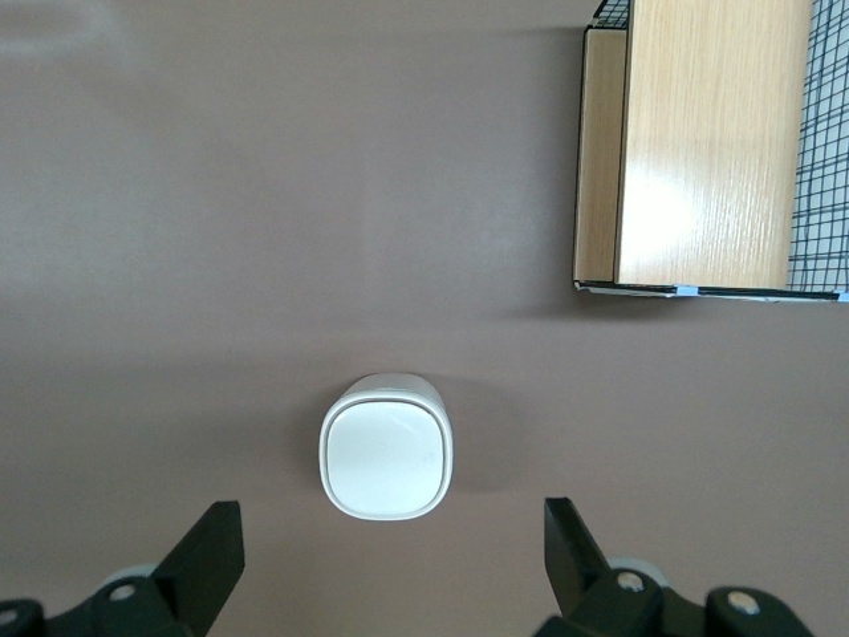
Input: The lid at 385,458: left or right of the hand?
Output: Relative to my fingers, the lid at 385,458 is on my left.
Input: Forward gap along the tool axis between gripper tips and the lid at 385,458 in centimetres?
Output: The fingertips would draw even with the lid at 385,458 after a forward move of 34.1cm.
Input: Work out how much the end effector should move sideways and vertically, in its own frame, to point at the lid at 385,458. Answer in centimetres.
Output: To center the lid at 385,458 on the tool axis, the gripper moves 3.7cm to the left and 13.0cm down.
